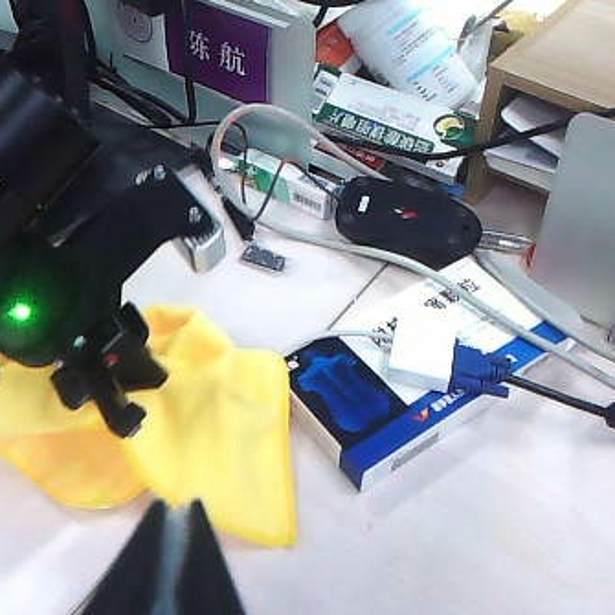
Input: from the fingertips, is the rag at (208, 430) under 60cm away
(Y/N)
Output: Y
